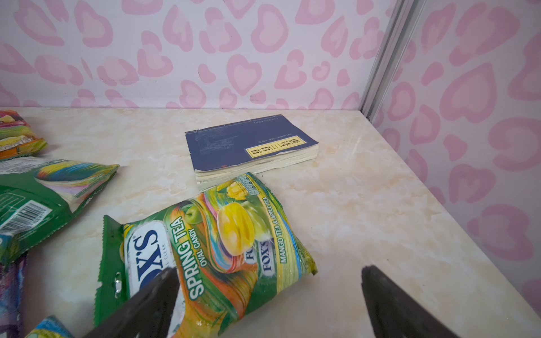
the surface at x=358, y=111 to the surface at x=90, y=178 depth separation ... 21 centimeters
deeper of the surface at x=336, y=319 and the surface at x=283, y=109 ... the surface at x=283, y=109
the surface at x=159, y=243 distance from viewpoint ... 17 centimeters
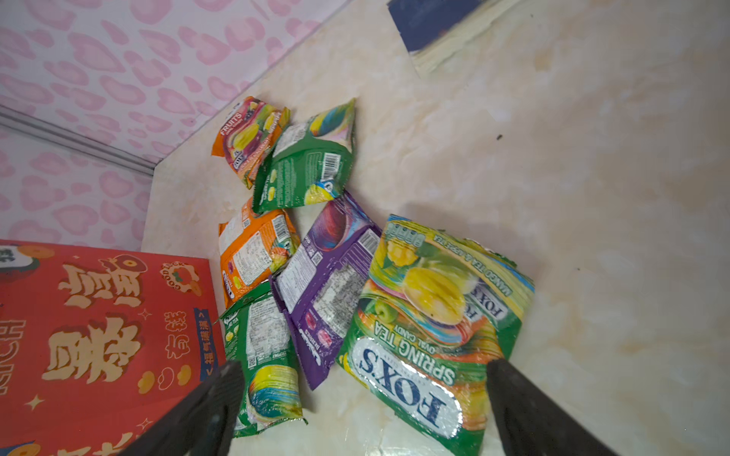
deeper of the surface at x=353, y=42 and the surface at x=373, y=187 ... the surface at x=353, y=42
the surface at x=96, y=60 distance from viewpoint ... 48 centimeters
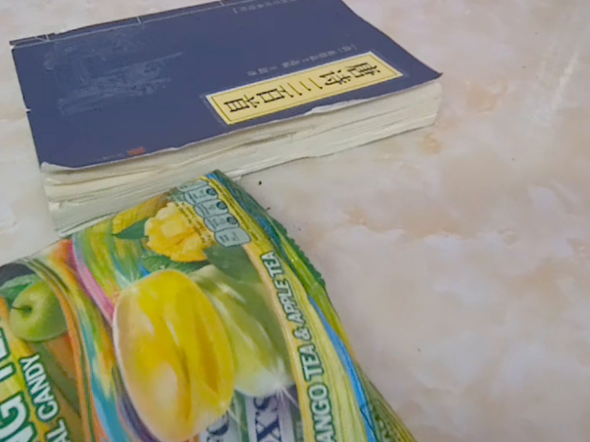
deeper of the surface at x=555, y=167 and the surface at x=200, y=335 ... the surface at x=555, y=167
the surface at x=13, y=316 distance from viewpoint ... 19 centimeters
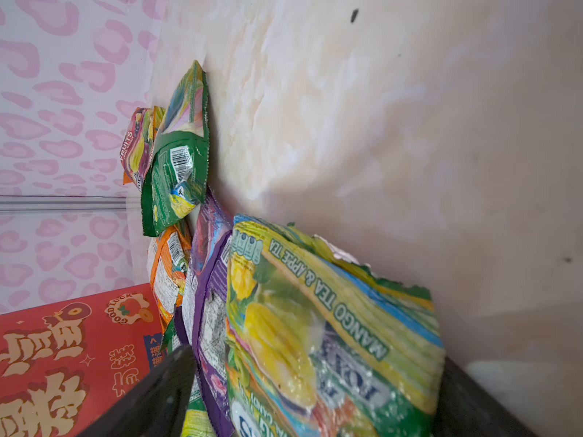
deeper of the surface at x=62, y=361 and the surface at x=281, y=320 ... the surface at x=62, y=361
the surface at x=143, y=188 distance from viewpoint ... 31 centimeters
